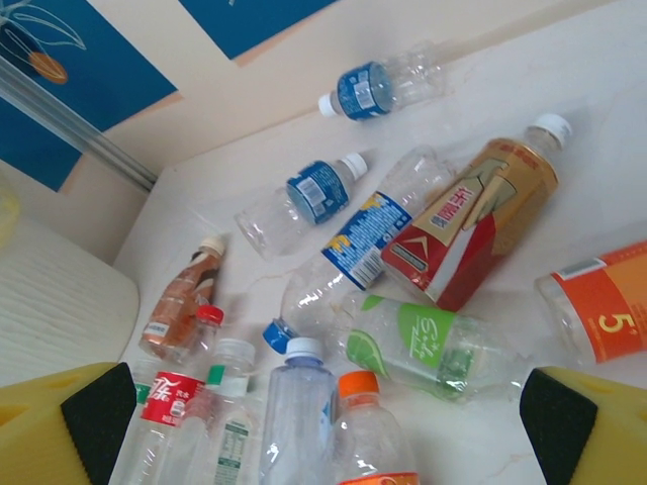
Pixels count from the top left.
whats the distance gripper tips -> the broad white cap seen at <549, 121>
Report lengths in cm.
31.2
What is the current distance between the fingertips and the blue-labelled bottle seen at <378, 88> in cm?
44.6
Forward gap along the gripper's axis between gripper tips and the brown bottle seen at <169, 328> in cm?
28.1
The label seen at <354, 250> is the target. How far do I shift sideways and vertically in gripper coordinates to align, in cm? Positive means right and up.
(2.5, -9.0)
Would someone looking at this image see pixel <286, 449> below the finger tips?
yes
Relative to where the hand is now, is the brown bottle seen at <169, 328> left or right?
left
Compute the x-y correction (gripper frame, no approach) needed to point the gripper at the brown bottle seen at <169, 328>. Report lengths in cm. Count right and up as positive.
(-17.4, -21.3)
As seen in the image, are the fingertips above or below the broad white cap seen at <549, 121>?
below
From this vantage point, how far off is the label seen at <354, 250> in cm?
34.7
